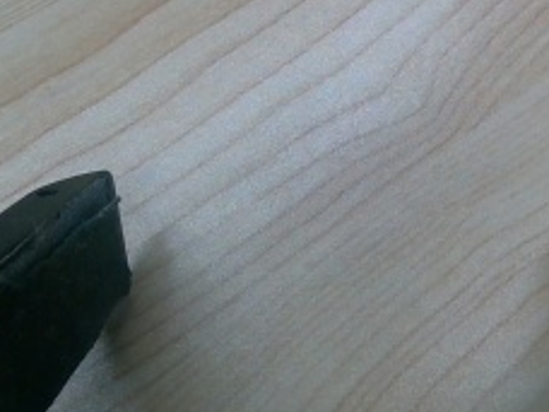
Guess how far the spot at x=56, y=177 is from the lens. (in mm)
Around 113 millimeters.
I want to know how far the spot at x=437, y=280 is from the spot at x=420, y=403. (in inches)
Around 0.9 inches.
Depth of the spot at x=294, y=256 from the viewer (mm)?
Around 101 millimeters.
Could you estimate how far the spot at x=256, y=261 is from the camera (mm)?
Around 101 millimeters.
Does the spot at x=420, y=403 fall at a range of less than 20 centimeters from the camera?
Yes.
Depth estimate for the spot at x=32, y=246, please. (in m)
Around 0.069 meters.
